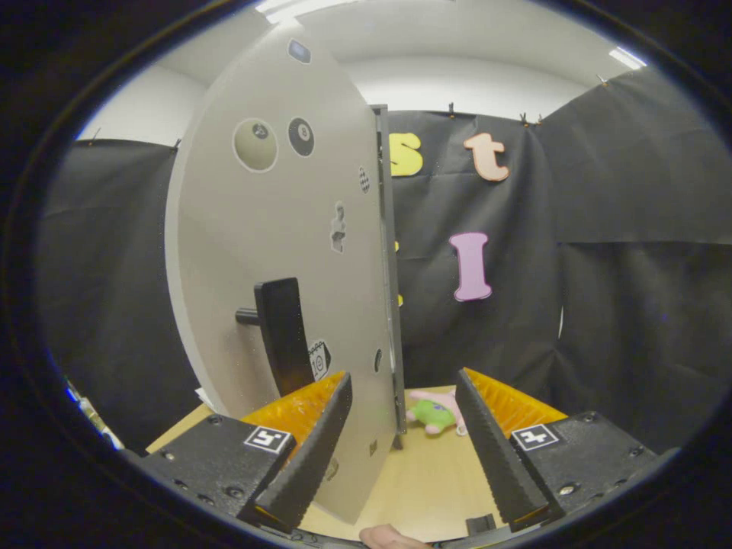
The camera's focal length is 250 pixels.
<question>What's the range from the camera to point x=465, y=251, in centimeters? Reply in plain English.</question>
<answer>In this image, the depth of point x=465, y=251 is roughly 94.4 centimetres.</answer>
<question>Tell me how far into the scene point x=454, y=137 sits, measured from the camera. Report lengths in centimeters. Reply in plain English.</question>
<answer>Point x=454, y=137 appears at a camera distance of 90.7 centimetres.</answer>
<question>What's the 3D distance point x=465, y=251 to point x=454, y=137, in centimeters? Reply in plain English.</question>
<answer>The estimated distance from point x=454, y=137 to point x=465, y=251 is 60.1 centimetres.</answer>
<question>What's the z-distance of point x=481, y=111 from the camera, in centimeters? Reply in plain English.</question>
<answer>The camera's distance to point x=481, y=111 comes out to 87.8 centimetres.</answer>
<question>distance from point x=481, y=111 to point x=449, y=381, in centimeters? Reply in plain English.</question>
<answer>The estimated distance from point x=449, y=381 to point x=481, y=111 is 153.1 centimetres.</answer>
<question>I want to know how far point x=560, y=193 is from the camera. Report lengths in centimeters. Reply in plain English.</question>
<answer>In camera coordinates, point x=560, y=193 has a depth of 79.3 centimetres.</answer>
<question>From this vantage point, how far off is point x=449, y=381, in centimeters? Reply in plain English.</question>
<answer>In this image, the depth of point x=449, y=381 is roughly 102.4 centimetres.</answer>
